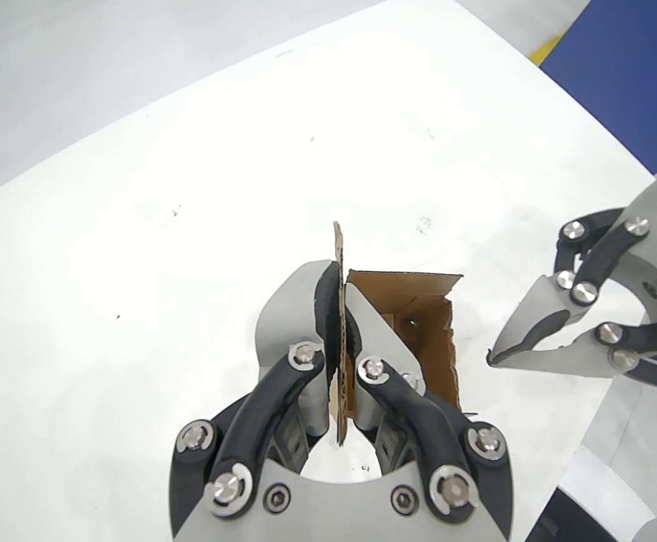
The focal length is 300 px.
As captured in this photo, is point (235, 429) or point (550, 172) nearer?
point (235, 429)

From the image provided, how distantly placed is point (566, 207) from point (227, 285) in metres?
0.448

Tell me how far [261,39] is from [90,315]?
1.613 meters

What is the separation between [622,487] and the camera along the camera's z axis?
580 mm

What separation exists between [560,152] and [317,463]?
0.530 meters

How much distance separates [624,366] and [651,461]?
1.572 meters

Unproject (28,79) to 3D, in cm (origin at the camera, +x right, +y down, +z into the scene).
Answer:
(-118.1, -75.8, 114.4)

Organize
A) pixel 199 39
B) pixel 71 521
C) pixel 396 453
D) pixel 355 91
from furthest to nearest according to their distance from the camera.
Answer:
pixel 199 39 → pixel 355 91 → pixel 71 521 → pixel 396 453

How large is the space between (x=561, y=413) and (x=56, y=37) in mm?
2031

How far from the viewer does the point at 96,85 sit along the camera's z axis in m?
1.185

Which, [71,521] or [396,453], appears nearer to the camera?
[396,453]

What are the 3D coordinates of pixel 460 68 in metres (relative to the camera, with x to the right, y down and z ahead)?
(0.202, -0.312, 0.460)

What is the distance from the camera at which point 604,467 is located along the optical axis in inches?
23.51

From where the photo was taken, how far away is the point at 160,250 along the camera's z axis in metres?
0.288

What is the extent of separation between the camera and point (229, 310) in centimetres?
27.7

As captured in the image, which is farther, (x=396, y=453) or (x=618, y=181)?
(x=618, y=181)

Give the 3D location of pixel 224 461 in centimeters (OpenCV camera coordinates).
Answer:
(-2.2, 4.0, 6.0)

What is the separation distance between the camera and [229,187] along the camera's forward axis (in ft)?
1.064

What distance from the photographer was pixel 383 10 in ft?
1.575

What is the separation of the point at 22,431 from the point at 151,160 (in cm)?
26.8

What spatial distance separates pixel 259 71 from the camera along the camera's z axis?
392 mm

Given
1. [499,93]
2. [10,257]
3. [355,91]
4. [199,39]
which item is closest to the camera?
[10,257]

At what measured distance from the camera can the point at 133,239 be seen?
28.7cm
